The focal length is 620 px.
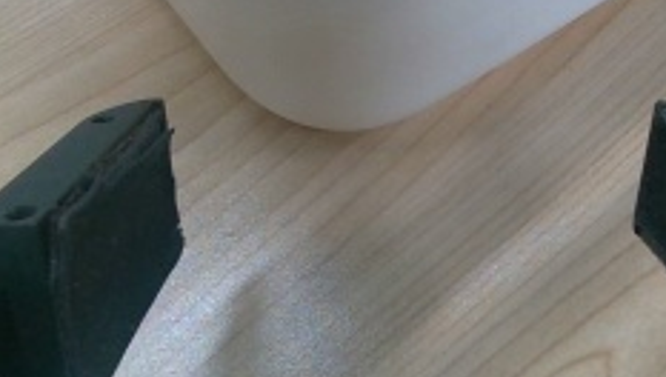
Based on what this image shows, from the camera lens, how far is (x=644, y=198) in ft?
0.33

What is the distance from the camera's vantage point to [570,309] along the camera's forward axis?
0.445ft

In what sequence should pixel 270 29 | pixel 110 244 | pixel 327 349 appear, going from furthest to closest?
pixel 327 349, pixel 270 29, pixel 110 244

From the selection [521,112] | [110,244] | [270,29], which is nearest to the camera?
[110,244]

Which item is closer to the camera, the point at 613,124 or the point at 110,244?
the point at 110,244

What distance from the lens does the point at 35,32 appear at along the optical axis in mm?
166

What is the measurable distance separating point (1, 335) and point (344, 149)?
0.09 metres

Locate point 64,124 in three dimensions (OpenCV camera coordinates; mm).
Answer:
(-66, -16, 155)

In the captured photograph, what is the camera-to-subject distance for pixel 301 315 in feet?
0.45

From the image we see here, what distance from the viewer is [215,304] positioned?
5.42 inches

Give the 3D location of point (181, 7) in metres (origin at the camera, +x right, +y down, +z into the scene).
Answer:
(-0.034, -0.041, 0.141)

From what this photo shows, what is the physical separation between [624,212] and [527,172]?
0.02 metres

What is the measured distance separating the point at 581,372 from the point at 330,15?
0.297 ft

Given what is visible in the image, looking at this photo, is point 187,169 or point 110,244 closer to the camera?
point 110,244

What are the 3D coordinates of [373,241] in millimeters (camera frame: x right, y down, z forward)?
(9, 12, 143)

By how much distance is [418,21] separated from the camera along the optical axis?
0.10 metres

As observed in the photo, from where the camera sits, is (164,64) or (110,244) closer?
(110,244)

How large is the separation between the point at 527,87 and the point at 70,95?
117 mm

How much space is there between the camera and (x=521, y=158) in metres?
0.15

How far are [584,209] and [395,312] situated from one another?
0.169 ft

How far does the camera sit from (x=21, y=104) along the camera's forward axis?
0.16m

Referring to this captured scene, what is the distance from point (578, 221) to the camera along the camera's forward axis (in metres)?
0.14
